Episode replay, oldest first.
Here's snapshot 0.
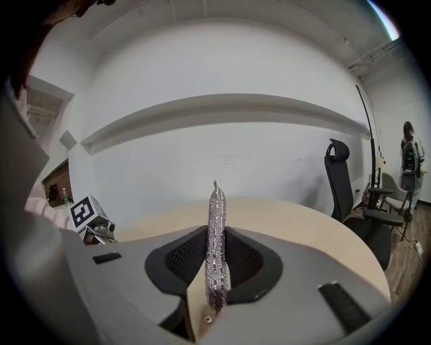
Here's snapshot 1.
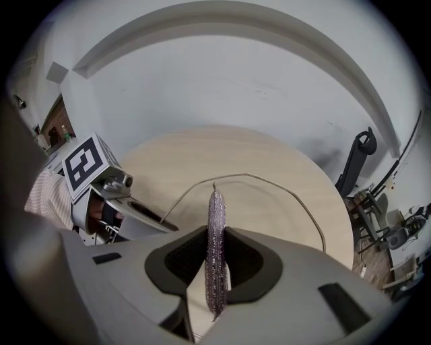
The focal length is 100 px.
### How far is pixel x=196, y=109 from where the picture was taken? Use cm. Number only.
61

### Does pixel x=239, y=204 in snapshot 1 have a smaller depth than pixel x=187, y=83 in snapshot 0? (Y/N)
Y

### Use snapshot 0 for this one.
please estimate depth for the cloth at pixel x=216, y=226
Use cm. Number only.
10

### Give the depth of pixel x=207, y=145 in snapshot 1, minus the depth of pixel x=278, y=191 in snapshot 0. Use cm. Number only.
-34

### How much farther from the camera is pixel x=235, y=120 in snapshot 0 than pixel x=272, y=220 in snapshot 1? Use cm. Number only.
53

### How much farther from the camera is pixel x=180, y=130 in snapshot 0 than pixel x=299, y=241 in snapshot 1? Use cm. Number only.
56

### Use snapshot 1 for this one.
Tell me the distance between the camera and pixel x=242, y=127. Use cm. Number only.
67

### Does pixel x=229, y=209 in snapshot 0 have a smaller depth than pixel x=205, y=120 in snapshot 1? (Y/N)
Y

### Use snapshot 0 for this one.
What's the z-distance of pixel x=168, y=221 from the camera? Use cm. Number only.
46

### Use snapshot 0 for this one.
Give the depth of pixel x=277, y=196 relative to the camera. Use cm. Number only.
80

